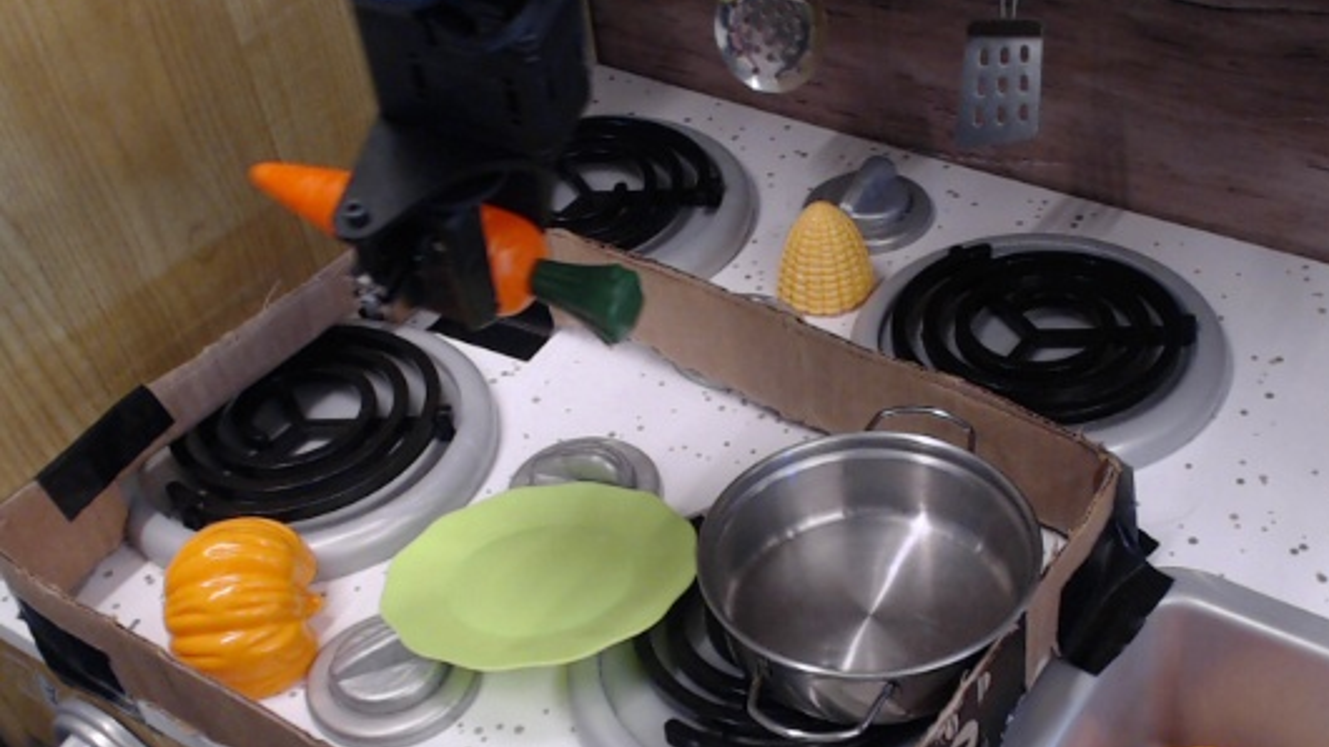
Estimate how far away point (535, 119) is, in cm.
36.3
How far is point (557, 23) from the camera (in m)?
0.353
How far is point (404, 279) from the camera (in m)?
0.388
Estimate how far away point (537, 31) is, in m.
0.344
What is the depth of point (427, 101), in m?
0.371
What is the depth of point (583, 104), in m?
0.385
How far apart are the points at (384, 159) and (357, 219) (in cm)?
2.0
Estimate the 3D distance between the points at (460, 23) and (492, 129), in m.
0.032
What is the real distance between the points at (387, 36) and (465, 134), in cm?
3.0
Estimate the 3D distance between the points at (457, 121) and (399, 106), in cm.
1.6
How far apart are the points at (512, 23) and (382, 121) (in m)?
0.056
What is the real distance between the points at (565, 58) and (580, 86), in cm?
1.5
